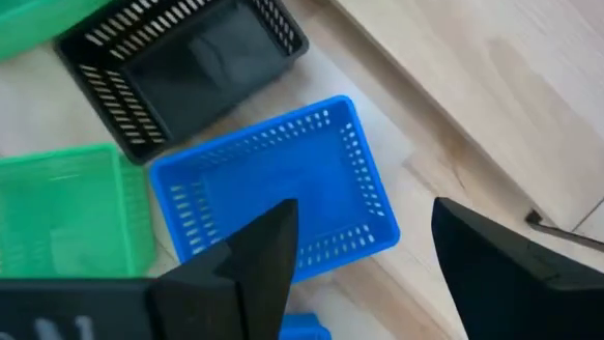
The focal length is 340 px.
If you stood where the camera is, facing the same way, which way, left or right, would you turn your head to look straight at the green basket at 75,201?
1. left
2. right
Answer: 1
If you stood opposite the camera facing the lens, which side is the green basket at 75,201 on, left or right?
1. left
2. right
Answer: 2
